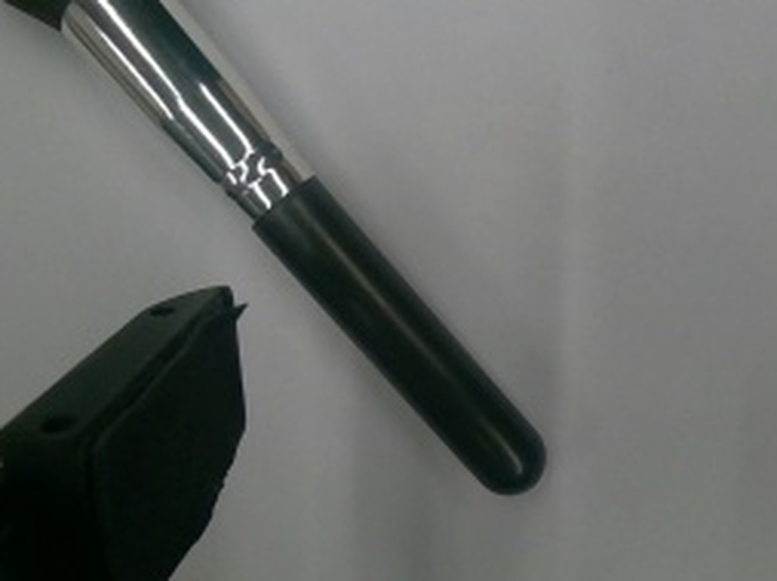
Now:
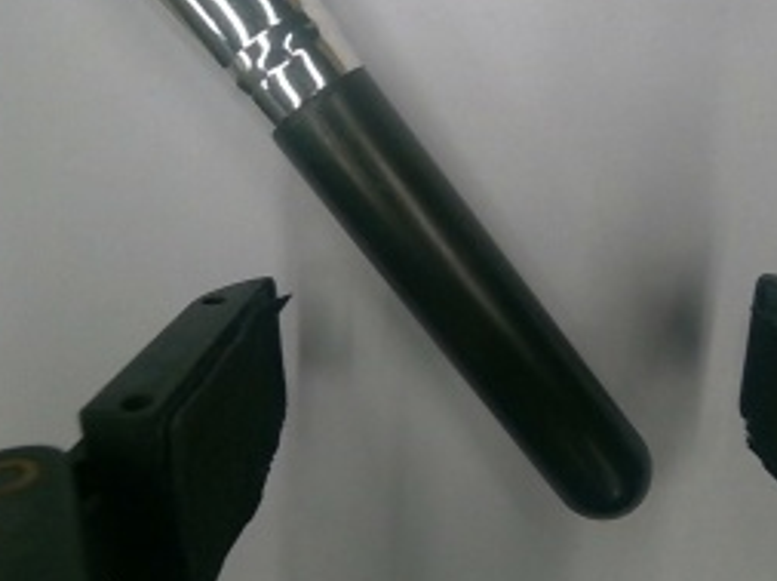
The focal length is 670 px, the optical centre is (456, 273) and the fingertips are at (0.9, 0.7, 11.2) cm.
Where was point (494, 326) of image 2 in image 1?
[420, 354]
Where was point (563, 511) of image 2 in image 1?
[486, 497]
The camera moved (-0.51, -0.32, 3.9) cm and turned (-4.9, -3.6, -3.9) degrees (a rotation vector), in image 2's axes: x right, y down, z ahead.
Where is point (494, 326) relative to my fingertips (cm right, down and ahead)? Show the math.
In image 1: (420, 354)
Lens distortion: small
With the camera's turn undone = (420, 354) rotated by (4.9, 3.6, 3.9) degrees = (459, 295)
Parallax in x = 459 - 494 = -35 px
Pixels from centre = 459 - 456 = 3 px
Depth = (focal length * move right - pixels from centre * move ahead) / parallax = (670 * (-0.51) - 3 * 3.9) / (-35) = (-341.7 - 11.7) / (-35) = -353.4 / (-35) = 10.1 cm
Right of the camera = (x - centre x) * depth / focal length = (494 - 456) * 10.1 / 670 = 0.6 cm
Down from the camera = (y - centre y) * depth / focal length = (326 - 273) * 10.1 / 670 = 0.8 cm
Offset = (right, down, depth) - fingertips = (0.6, 0.8, 10.1) - (0.9, 0.7, 11.2) = (-0.3, 0.1, -1.1) cm
Between the fingers? yes
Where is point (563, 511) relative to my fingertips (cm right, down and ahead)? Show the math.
In image 1: (486, 497)
Lens distortion: small
With the camera's turn undone = (486, 497) rotated by (4.9, 3.6, 3.9) degrees = (514, 439)
Parallax in y = 439 - 511 = -72 px
Pixels from centre = 439 - 273 = 166 px
Depth = (focal length * move down - pixels from centre * move ahead) / parallax = (670 * (-0.32) - 166 * 3.9) / (-72) = (-214.4 - 647.4) / (-72) = -861.8 / (-72) = 12.0 cm
Right of the camera = (x - centre x) * depth / focal length = (563 - 456) * 12.0 / 670 = 1.9 cm
Down from the camera = (y - centre y) * depth / focal length = (511 - 273) * 12.0 / 670 = 4.3 cm
Offset = (right, down, depth) - fingertips = (1.9, 4.3, 12.0) - (0.9, 0.7, 11.2) = (1.0, 3.6, 0.8) cm
Between the fingers? no
